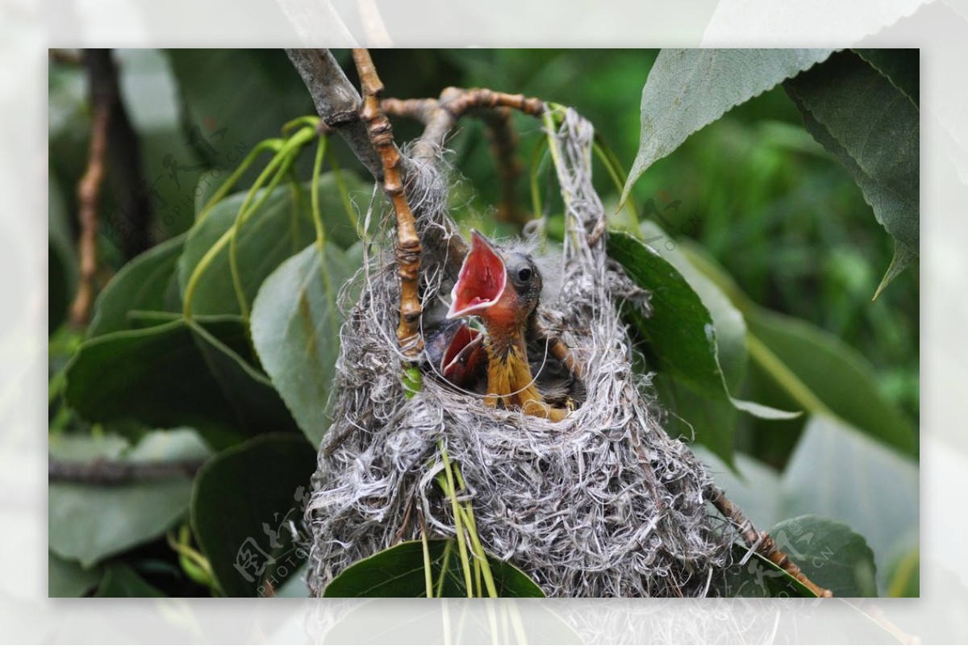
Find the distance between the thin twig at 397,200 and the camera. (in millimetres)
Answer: Close to 304 millimetres.
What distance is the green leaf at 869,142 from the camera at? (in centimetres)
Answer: Roughly 31.9 centimetres from the viewpoint.
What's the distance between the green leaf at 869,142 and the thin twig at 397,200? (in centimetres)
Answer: roughly 10.6 centimetres
